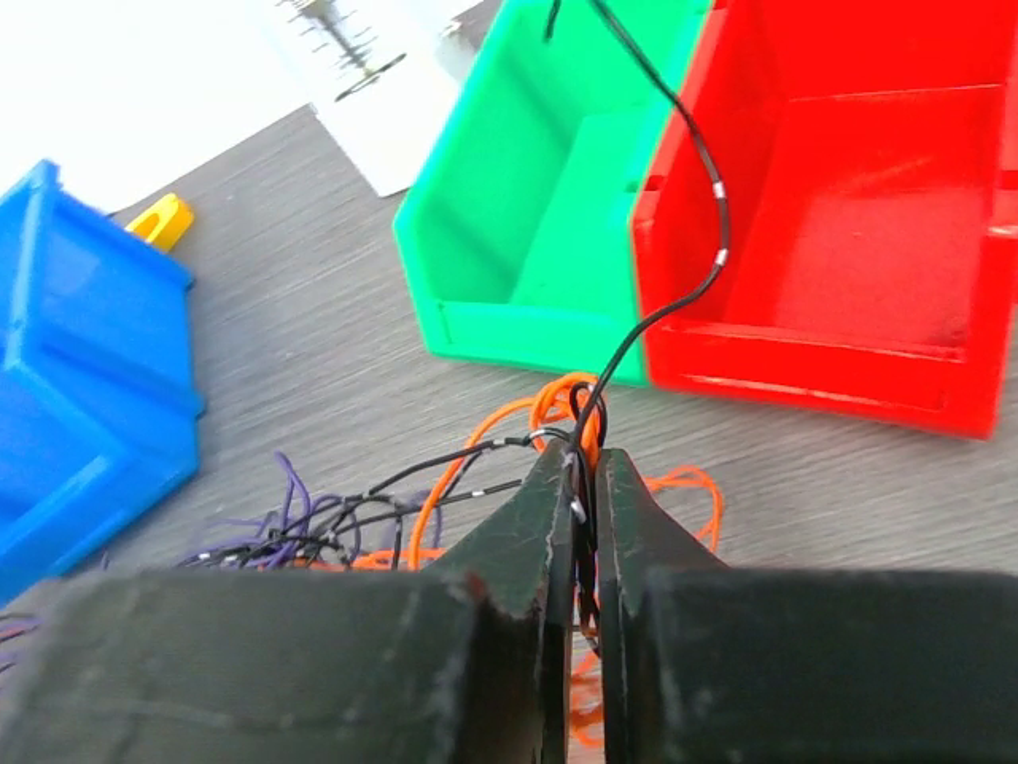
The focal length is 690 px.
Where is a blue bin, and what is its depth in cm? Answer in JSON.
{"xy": [61, 398], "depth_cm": 35.0}
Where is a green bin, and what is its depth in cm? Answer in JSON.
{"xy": [511, 226], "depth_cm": 35.5}
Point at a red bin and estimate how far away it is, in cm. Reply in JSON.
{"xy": [867, 104], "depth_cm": 31.4}
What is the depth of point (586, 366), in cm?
28.4
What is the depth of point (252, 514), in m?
0.383
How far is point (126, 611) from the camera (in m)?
0.033
